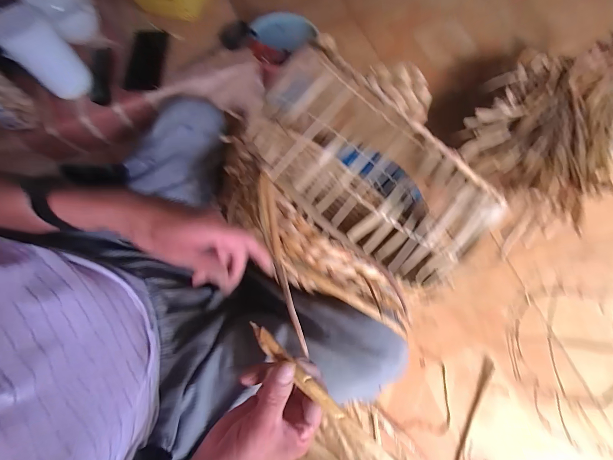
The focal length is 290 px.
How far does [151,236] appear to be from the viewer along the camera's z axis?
0.291 metres

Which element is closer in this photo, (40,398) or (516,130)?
(40,398)

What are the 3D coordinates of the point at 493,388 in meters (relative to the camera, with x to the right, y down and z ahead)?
(0.518, 0.442, 0.791)

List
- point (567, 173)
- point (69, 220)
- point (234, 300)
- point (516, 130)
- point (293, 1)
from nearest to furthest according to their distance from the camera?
point (69, 220) < point (234, 300) < point (567, 173) < point (516, 130) < point (293, 1)

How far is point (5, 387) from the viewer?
8.28 inches

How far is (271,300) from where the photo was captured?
48.7 cm

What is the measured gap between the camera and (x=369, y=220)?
15.53 inches

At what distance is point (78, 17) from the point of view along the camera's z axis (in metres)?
0.580

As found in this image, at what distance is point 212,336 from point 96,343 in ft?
0.546

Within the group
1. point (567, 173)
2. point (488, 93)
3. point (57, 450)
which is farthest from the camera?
point (488, 93)

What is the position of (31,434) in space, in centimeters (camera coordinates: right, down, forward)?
(-20.4, 15.1, 21.1)

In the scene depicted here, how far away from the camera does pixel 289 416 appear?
0.278m

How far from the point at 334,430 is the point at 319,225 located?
0.633m

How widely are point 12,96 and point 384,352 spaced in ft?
2.539

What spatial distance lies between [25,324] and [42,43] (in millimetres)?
543

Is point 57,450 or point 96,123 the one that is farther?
point 96,123

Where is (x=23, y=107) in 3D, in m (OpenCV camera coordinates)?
(-0.538, -0.232, 0.542)

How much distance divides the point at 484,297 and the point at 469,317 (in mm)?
76

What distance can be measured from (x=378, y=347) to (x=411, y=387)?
573mm

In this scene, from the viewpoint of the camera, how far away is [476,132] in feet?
2.639

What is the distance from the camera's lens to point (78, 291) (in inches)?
11.88

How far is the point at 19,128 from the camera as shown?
56.2 centimetres

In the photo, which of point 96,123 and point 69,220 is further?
point 96,123
